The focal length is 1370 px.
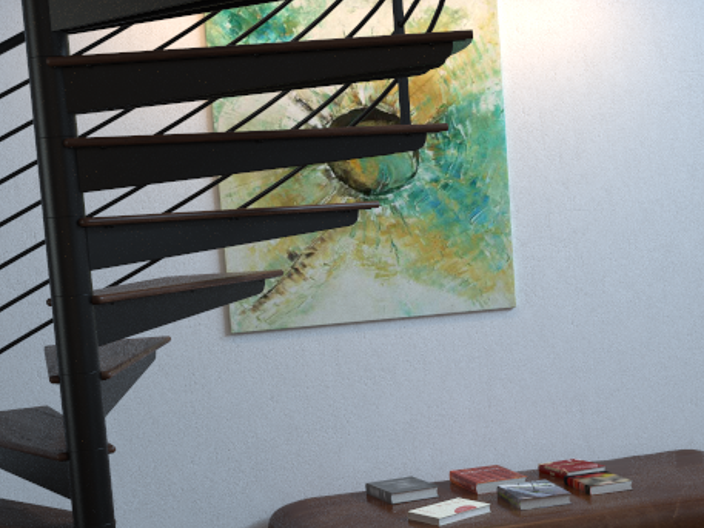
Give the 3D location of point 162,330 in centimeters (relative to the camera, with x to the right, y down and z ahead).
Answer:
(-67, 24, 485)

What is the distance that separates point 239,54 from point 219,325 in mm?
1816

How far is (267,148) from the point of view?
11.4 ft

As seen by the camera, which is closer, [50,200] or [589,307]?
[50,200]

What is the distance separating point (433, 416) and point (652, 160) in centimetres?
132

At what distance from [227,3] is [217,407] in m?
2.00

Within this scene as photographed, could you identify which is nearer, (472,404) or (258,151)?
(258,151)

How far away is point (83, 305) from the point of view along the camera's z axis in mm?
3293

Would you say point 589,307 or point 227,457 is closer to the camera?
point 227,457

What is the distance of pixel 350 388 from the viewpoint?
5030 millimetres

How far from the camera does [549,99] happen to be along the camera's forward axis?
5211mm

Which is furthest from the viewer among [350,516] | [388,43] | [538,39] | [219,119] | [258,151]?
[538,39]

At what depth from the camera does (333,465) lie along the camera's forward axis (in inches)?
197

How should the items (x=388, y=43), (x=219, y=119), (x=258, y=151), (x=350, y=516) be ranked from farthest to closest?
(x=219, y=119), (x=350, y=516), (x=258, y=151), (x=388, y=43)

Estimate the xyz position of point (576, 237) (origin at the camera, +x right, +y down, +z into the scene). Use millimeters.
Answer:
(867, -101, 5248)

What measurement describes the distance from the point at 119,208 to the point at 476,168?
4.33ft

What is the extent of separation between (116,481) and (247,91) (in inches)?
77.3

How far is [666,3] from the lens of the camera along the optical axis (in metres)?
5.33

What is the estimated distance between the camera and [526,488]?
4.58 m

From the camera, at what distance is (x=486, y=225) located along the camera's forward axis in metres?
5.14

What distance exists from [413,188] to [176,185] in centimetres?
87

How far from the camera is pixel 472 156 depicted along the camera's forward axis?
512 centimetres

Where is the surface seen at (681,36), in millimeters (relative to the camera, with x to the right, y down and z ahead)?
(1286, -887, 5346)
